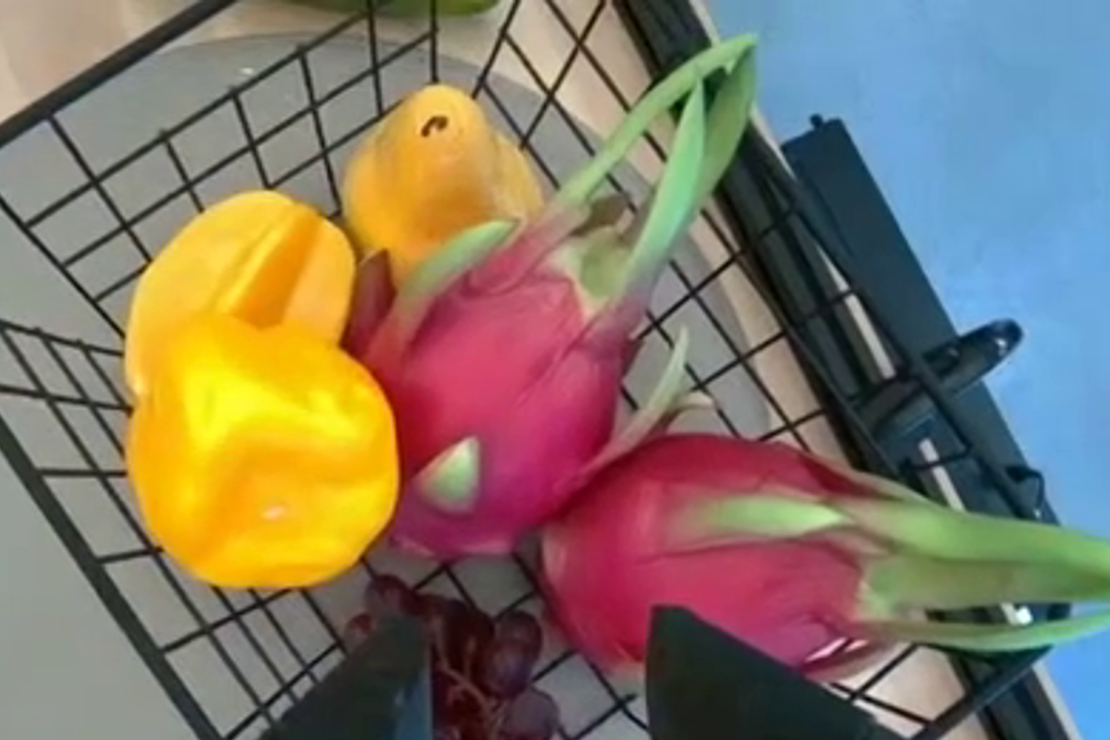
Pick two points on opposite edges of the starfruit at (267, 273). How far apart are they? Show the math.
True size ≈ 7.9 cm
Endpoints: (133, 309), (350, 251)
Size in the image = √((350 - 133)² + (309 - 251)²) = 225 px
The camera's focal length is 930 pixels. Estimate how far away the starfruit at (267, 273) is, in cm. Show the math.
Depth = focal length · true size / size in the image = 930 · 7.9 / 225 = 32.7 cm
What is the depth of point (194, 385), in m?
0.240
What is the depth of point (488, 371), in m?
0.271
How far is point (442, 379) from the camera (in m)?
0.273
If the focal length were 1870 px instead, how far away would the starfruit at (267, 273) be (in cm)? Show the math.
Depth = focal length · true size / size in the image = 1870 · 7.9 / 225 = 65.7 cm
